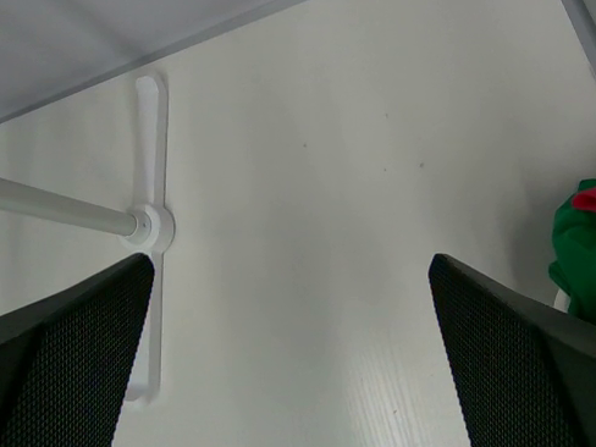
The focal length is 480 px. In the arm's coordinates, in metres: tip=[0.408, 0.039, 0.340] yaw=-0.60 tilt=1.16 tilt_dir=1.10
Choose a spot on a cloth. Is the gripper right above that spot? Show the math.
Cloth: at (592, 268)
Going straight down, the gripper lands at: (398, 304)
Offset right in the image ≈ 0.140 m
Offset up in the image ≈ 0.016 m
Image right, in the arm's axes = (cos(yaw), sin(yaw)) = (cos(-0.60), sin(-0.60)) = (0.825, -0.565)
Image up, in the arm's axes = (-sin(yaw), cos(yaw)) = (0.565, 0.825)
Move = offset right × image right + offset up × image up = 0.140 × (0.825, -0.565) + 0.016 × (0.565, 0.825) = (0.125, -0.066) m
Goal = tip + move = (0.408, 0.039) + (0.125, -0.066) = (0.533, -0.027) m
Distance to move = √(0.125² + (-0.066)²) = 0.141 m
Lined up (within 0.02 m)? 0.141 ≥ 0.02, so no
